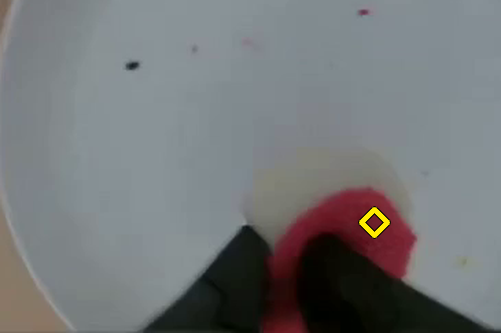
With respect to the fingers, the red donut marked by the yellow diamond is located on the right.
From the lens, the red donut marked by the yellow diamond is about 12 cm away.
